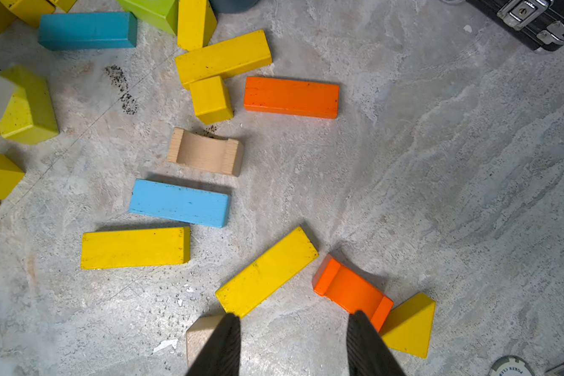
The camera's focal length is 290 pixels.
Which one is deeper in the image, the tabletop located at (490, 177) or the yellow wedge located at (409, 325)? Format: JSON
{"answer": "tabletop"}
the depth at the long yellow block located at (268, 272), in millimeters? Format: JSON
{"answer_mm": 249}
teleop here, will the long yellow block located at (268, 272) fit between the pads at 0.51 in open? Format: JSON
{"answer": false}
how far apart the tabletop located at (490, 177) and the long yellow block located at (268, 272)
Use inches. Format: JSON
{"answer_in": 9}
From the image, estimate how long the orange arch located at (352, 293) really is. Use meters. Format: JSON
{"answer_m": 0.07}
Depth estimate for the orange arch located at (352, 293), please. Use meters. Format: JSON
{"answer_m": 0.24}
